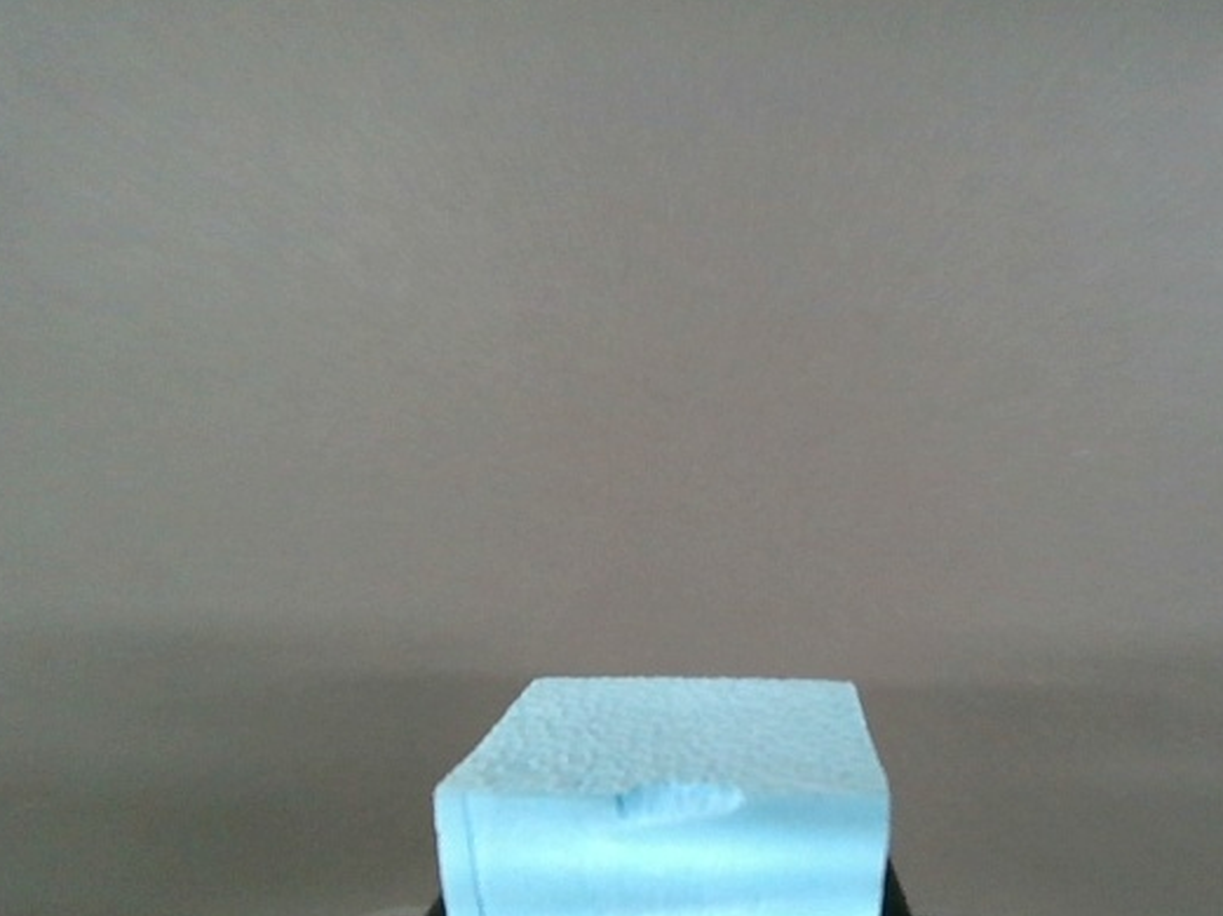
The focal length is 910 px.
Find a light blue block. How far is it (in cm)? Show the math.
Location: (663, 846)
Endpoints: (444, 894), (881, 894)
Apparent size = 881 - 444 = 437 px
Actual size ≈ 5.6 cm
Distance = focal length · actual size / apparent size = 910 · 5.6 / 437 = 11.7 cm
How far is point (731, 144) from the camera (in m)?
0.291
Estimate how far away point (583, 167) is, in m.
0.291
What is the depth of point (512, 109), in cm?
28.8
